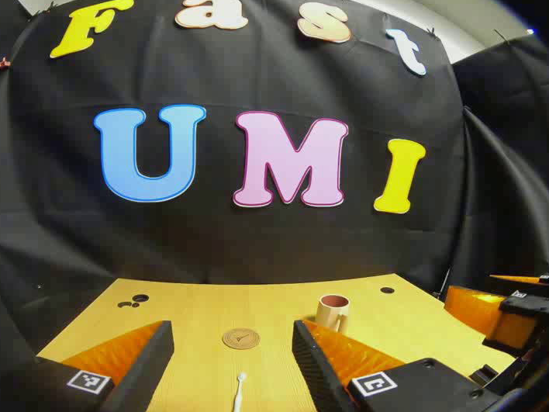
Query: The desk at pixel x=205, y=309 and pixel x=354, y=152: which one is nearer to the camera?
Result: The desk at pixel x=205, y=309 is closer.
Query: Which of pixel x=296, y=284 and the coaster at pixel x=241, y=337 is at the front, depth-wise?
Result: It's the coaster at pixel x=241, y=337.
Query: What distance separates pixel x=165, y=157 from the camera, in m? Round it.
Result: That's 0.64 m.
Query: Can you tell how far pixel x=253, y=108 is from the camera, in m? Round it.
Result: Close to 0.68 m.
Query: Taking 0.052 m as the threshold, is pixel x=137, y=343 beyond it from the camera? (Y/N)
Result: Y
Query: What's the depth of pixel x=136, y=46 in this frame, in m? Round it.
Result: Around 0.54 m.
